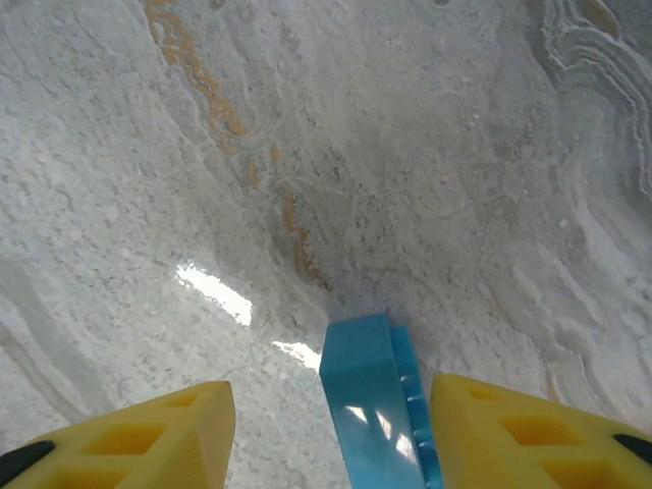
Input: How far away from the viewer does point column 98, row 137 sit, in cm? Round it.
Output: About 12cm.
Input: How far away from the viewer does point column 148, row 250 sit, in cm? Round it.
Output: About 13cm.
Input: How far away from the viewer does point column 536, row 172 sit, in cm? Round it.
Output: About 12cm.
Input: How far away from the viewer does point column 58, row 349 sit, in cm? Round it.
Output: About 14cm.
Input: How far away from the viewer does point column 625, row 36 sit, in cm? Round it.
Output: About 11cm.
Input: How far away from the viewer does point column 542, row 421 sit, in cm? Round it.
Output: About 7cm.
